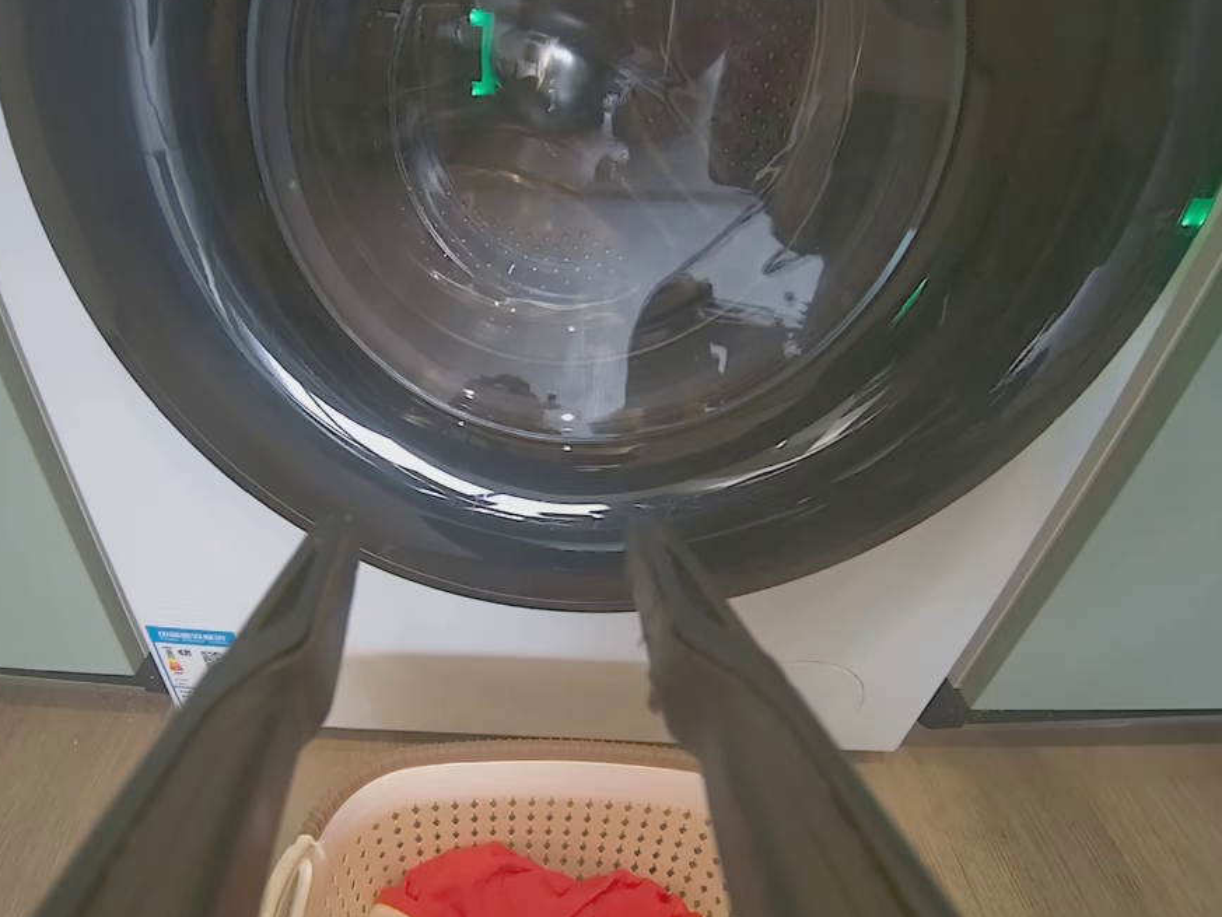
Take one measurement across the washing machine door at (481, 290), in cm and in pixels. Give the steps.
Actual span ≈ 47.6 cm
Endpoints: (76, 290), (1159, 290)
Apparent span = 1159 - 76 = 1083 px
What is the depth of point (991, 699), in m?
0.53
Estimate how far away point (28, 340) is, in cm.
37.1
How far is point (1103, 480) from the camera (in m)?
0.41
